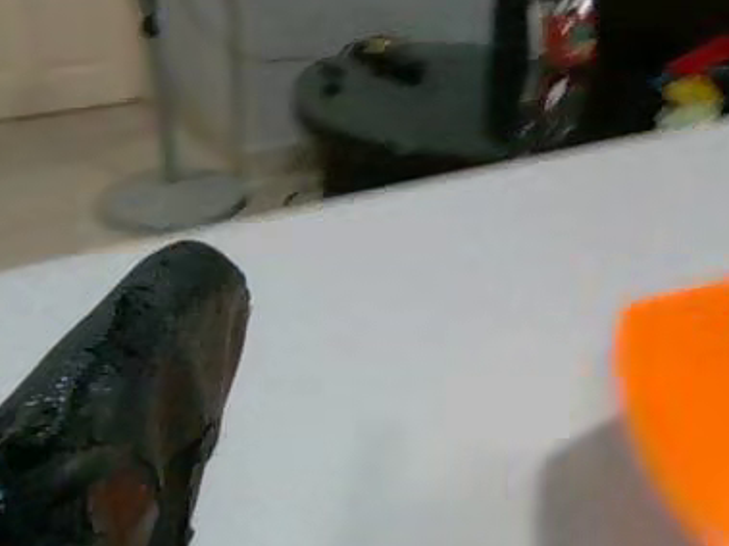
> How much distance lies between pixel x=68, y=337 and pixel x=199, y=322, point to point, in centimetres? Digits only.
1.5
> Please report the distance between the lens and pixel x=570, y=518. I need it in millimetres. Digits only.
263
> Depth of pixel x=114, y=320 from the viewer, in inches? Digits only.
3.1
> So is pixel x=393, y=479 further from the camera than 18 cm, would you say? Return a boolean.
true
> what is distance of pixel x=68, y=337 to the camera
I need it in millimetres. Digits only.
77
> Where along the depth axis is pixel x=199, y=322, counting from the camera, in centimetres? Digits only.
8.8
